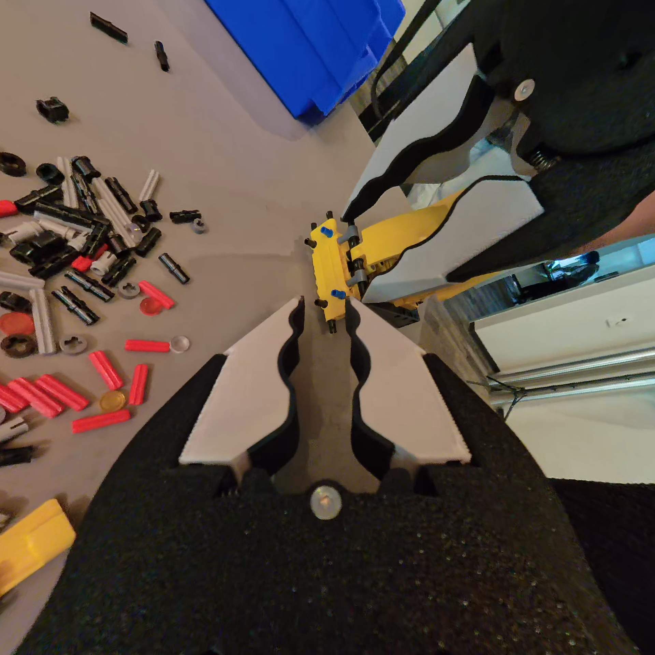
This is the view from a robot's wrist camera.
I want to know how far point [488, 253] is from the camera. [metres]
0.108 metres
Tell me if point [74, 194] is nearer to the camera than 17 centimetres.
Yes
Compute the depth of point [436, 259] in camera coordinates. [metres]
0.126 metres
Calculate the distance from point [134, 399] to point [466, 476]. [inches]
4.5 inches
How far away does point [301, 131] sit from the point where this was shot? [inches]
10.7 inches
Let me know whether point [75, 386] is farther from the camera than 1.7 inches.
Yes
